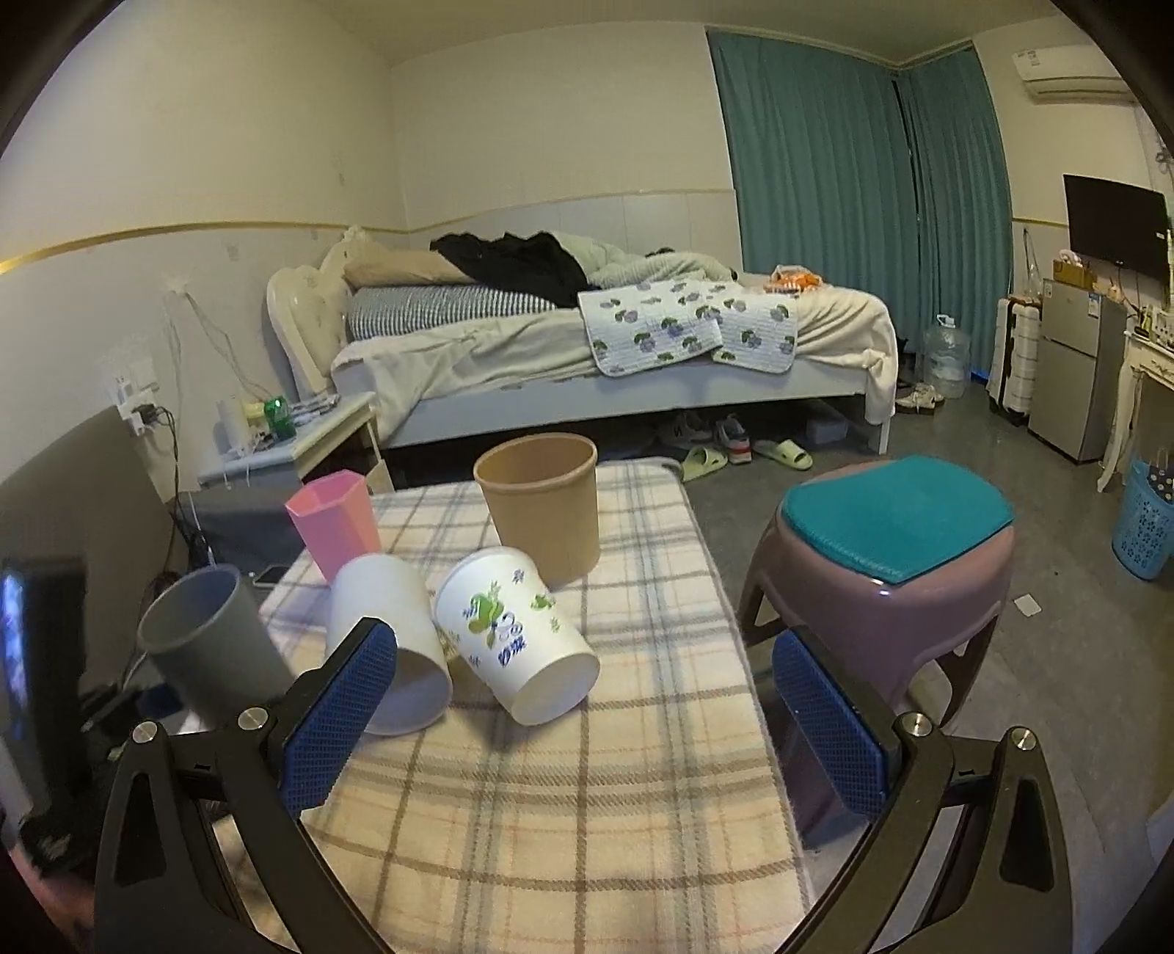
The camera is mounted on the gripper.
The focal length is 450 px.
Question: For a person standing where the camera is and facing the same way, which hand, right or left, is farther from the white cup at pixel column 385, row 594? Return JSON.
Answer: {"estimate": "right"}

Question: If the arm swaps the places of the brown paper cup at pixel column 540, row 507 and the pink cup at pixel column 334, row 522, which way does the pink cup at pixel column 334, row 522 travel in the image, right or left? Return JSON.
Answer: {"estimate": "right"}

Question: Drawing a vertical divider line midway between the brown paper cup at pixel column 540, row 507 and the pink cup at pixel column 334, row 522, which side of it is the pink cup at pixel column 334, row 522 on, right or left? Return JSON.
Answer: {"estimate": "left"}

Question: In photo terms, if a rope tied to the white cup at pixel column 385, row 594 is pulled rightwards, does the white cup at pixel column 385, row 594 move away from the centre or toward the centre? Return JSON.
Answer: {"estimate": "toward the centre"}

